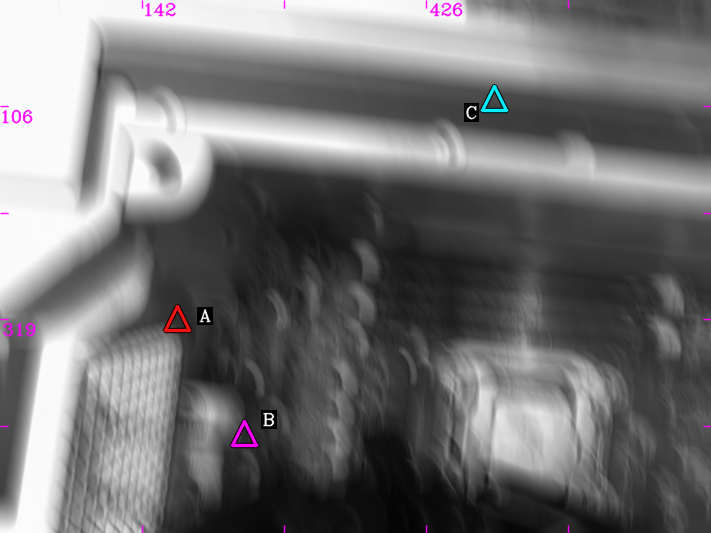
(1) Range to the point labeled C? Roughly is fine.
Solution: 77 mm
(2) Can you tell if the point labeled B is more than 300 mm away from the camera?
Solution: no
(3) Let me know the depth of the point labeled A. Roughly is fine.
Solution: 178 mm
